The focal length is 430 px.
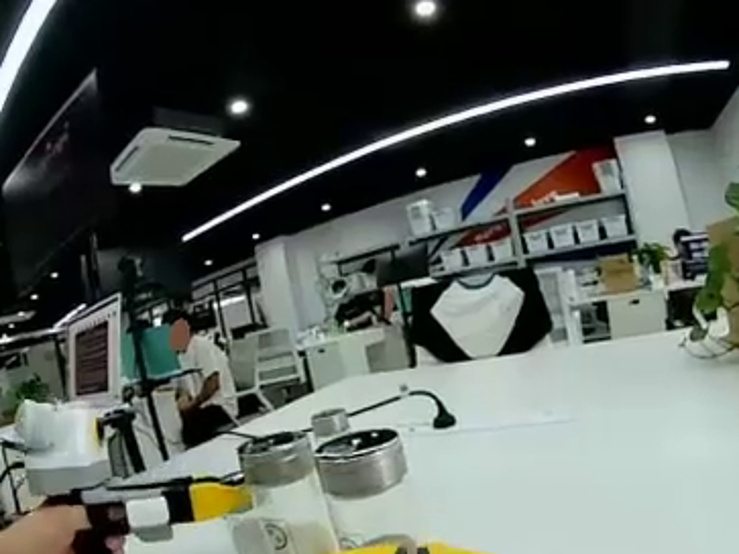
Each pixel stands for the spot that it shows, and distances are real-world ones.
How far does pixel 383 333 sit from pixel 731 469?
3958 mm

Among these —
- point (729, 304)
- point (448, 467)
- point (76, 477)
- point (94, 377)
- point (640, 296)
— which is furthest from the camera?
point (640, 296)

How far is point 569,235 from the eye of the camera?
4.587 metres

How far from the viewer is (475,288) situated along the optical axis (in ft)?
4.763

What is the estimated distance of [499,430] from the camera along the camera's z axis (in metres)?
0.544

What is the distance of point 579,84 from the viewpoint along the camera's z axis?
3.160 metres

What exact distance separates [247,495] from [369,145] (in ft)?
13.429

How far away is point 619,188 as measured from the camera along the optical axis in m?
4.341

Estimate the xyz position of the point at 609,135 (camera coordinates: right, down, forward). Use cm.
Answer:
(293.0, -192.0, 462.7)

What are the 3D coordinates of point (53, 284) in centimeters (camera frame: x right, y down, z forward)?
(-404.0, -11.5, 443.0)

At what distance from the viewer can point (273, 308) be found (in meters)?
5.418

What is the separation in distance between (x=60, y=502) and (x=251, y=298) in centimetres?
540.4

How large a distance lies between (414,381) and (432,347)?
0.355m

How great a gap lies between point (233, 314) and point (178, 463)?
4.965 m

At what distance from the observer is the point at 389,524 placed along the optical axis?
21.7cm

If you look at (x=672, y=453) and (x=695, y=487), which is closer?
(x=695, y=487)

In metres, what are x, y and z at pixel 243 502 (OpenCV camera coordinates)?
(-0.098, 0.162, 0.277)

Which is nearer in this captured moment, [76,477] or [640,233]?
[76,477]

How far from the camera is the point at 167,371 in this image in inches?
76.26

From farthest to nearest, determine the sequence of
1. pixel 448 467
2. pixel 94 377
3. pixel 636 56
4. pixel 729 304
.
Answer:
pixel 636 56
pixel 94 377
pixel 729 304
pixel 448 467

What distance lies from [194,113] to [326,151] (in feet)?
5.500

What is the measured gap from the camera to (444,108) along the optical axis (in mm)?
4049
